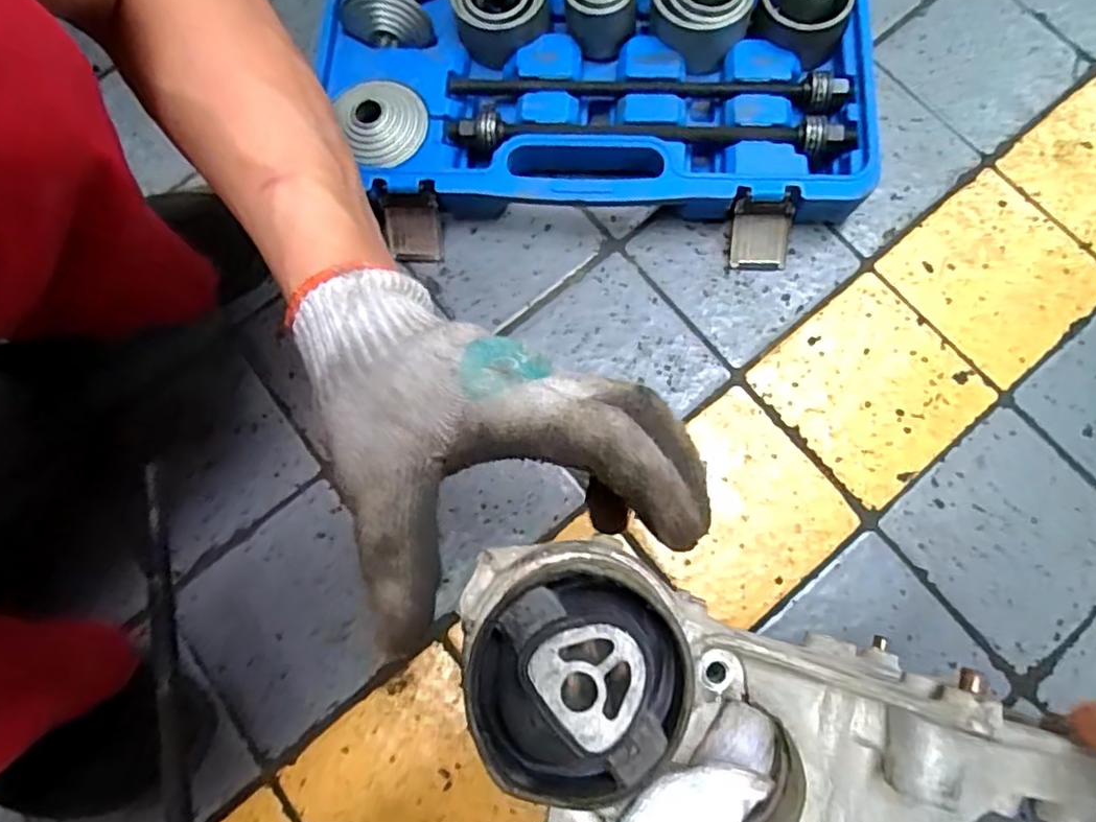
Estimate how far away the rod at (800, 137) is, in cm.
56.0
